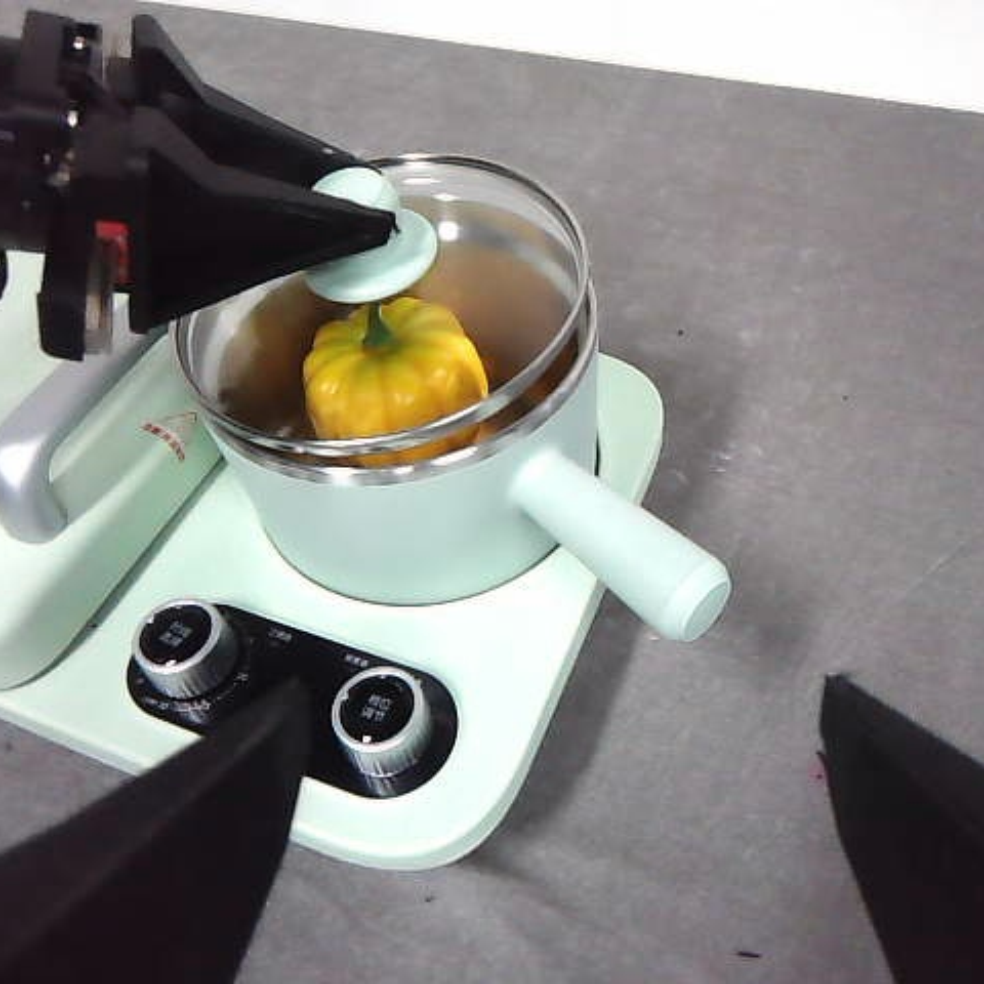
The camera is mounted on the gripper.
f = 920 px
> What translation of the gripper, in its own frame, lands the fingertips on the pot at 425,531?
left: 5.0 centimeters, down: 6.4 centimeters, forward: 20.2 centimeters
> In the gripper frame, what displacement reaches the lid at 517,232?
left: 1.8 centimeters, up: 3.3 centimeters, forward: 28.9 centimeters
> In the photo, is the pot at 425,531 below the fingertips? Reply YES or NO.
NO
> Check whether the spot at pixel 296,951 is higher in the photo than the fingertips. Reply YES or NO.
NO
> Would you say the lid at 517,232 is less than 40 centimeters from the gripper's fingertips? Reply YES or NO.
YES
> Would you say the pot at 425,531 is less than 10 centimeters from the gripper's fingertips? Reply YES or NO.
NO
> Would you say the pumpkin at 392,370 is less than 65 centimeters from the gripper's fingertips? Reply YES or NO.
YES
